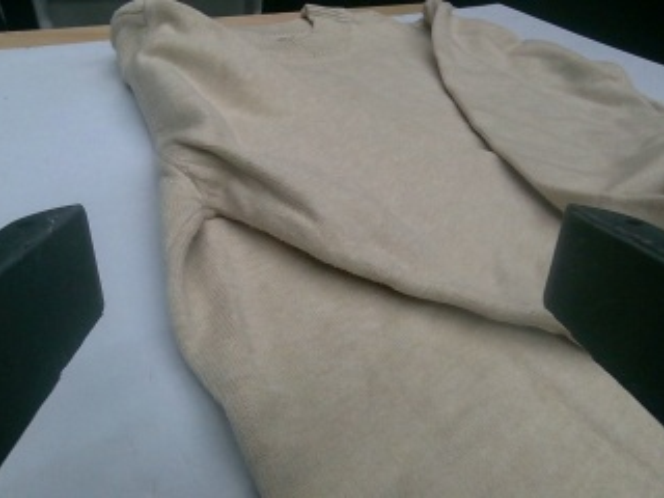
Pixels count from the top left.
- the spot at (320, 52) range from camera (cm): 38.9
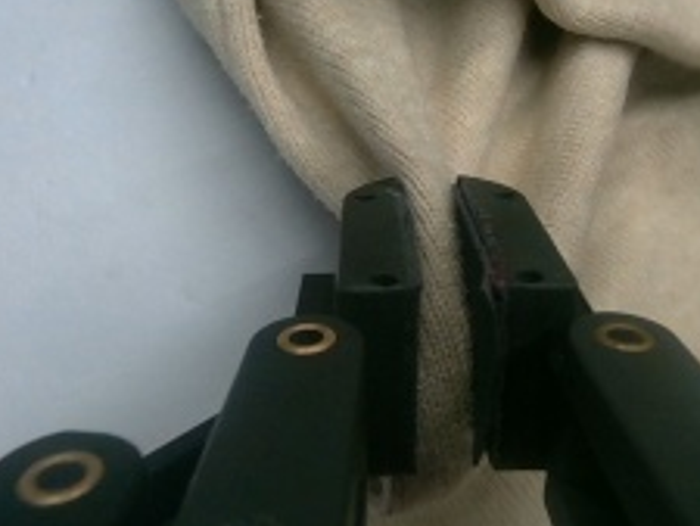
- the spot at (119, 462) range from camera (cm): 6.4
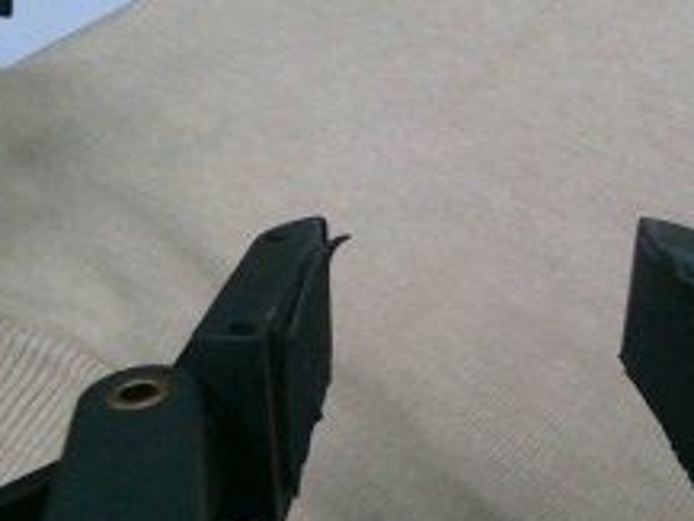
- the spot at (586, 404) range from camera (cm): 16.3
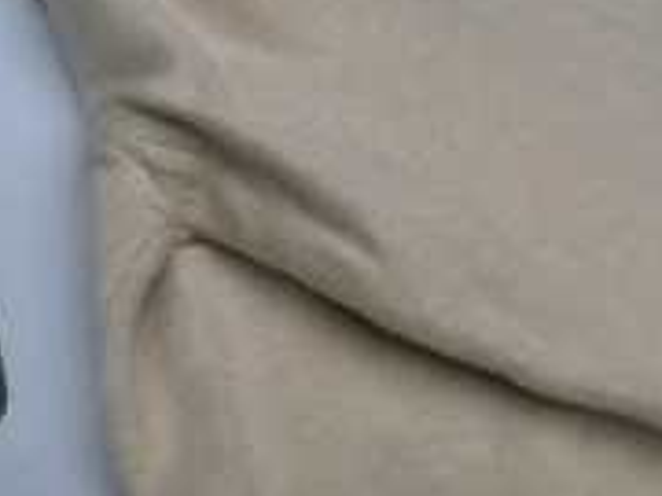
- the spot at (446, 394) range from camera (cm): 17.4
